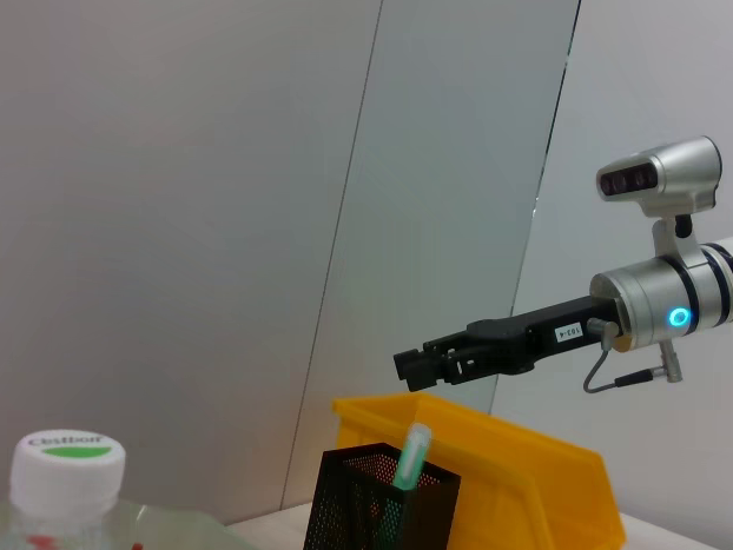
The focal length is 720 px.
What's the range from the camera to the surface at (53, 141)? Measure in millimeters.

424

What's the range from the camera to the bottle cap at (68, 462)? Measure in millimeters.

208

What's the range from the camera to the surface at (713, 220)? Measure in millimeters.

863

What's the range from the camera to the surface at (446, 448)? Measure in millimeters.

534

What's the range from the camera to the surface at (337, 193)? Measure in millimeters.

640

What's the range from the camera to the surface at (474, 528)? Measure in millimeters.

523

